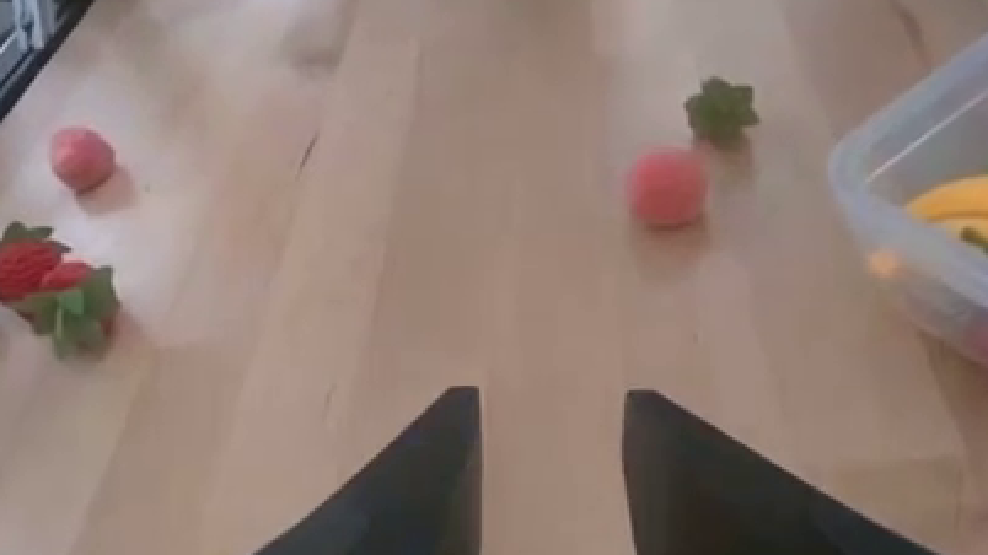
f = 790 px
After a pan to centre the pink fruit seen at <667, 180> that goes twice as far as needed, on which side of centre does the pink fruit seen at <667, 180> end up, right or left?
left
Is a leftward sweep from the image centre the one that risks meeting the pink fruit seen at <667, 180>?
no
